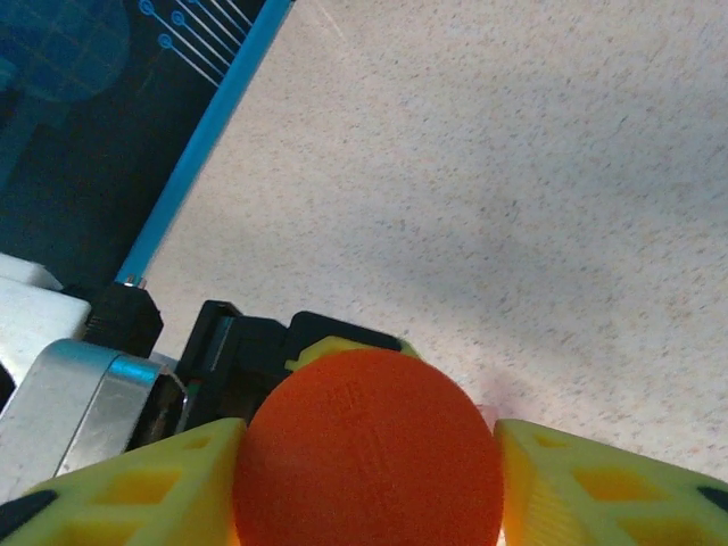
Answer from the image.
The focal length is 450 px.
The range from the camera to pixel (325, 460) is 3 in.
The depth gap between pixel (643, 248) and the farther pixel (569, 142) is 2 in.
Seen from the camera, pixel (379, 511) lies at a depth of 3 in.
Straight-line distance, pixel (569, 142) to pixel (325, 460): 14 in.
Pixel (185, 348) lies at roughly 6 in from the camera.
